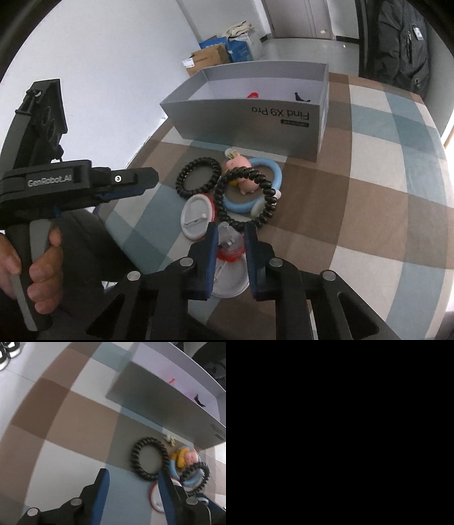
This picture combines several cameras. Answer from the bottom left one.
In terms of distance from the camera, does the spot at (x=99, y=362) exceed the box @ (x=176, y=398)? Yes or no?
Yes
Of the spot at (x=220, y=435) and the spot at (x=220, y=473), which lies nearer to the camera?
spot at (x=220, y=435)
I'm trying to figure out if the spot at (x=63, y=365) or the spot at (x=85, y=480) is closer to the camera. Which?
spot at (x=85, y=480)
